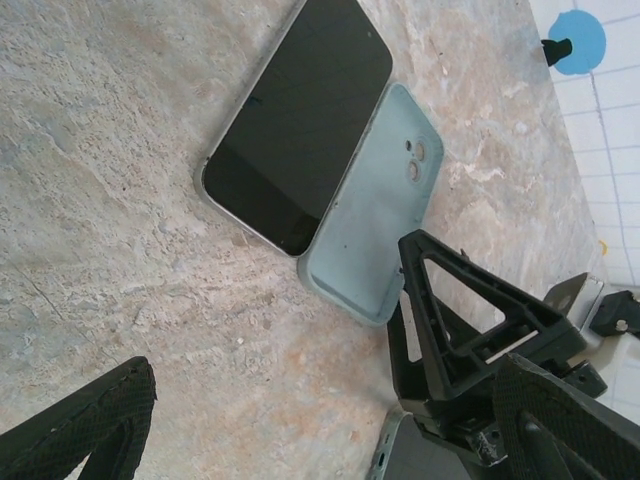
Need to know the nearer one: the phone case at column 374, row 235 or point column 537, row 96. Reply in plain English.
Going with the phone case at column 374, row 235.
Need to know the nearer one: point column 565, row 118 or point column 117, row 446. Reply in plain English.
Going with point column 117, row 446.
Need to know the nearer one: point column 201, row 372 or point column 375, row 419. Reply in plain English.
Going with point column 201, row 372.
Need to know the nearer one: point column 124, row 135 or point column 596, row 116. Reply in plain English.
Going with point column 124, row 135.
What's the straight distance from the phone case at column 374, row 235 over to point column 117, row 446? Reply in plain English.
Approximately 7.7 inches.
Distance, point column 375, row 419 to point column 596, row 116? Reply in plain English.
It's about 20.8 inches.
How far apart, point to point, are point column 201, row 372 and point column 537, row 96? Reply in plain English.
They're about 19.1 inches apart.
